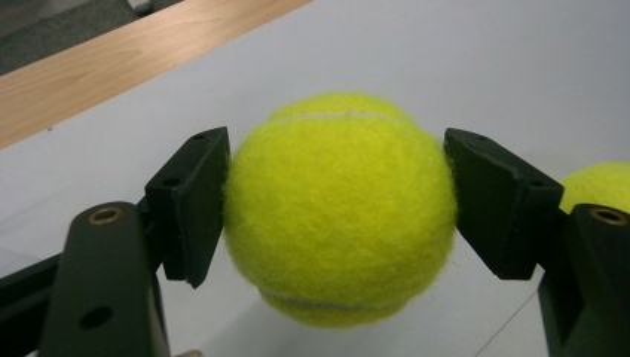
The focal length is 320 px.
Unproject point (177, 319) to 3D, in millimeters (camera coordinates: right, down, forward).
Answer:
(-81, 82, 188)

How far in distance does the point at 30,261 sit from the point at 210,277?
113 millimetres

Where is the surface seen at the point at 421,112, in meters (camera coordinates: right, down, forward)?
(0.086, -0.054, 0.261)

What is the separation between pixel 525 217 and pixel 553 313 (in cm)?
2.1

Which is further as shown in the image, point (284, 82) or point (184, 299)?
point (284, 82)

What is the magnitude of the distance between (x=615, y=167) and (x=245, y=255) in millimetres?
213

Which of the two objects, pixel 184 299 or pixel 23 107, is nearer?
pixel 184 299

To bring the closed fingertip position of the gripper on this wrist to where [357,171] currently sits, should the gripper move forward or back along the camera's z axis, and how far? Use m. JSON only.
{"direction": "back", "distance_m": 0.023}

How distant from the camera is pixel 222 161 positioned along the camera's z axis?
3.94 inches

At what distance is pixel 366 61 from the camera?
0.928 feet

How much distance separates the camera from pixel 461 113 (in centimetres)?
26.2

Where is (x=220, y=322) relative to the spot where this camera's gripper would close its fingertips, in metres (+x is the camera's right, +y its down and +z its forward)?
(-0.060, 0.089, 0.081)

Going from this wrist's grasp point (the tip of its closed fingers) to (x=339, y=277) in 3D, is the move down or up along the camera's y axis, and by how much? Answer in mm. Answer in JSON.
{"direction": "down", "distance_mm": 30}

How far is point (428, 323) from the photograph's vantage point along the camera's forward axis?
193 mm

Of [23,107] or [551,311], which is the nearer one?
[551,311]

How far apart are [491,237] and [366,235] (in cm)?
3.5

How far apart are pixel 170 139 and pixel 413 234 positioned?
0.699ft

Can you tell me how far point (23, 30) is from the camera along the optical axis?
1193 millimetres

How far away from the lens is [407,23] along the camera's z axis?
1.003ft

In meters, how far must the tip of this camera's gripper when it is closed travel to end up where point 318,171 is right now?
0.023

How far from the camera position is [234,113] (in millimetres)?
255

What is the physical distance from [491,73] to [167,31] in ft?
1.017

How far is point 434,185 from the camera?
92 millimetres

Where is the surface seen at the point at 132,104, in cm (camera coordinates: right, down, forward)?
(-14.5, -5.9, 25.6)

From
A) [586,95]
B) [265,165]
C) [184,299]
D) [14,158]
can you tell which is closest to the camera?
[265,165]

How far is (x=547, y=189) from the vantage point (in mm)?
74

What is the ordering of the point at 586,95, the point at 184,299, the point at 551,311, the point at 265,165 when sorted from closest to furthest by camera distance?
the point at 551,311, the point at 265,165, the point at 184,299, the point at 586,95
